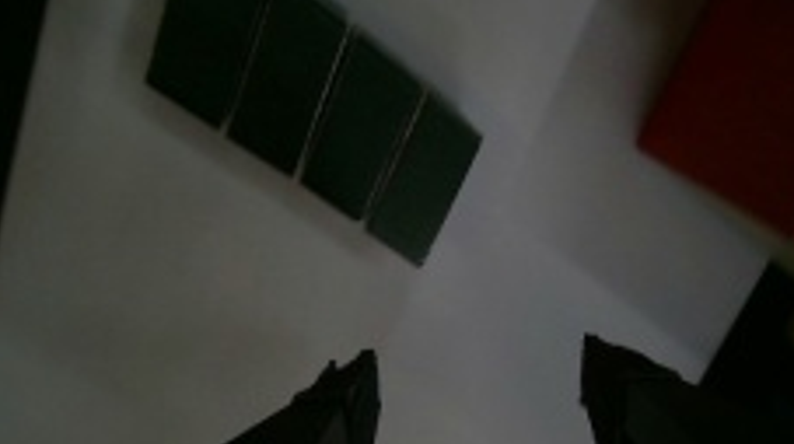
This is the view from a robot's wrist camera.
Tell me how wide the sushi roll at <320, 124> is.
Answer: roughly 0.025 meters
Compare the depth of the sushi roll at <320, 124> and the white cutting board at <526, 242>; which is closer to the camera?
Answer: the sushi roll
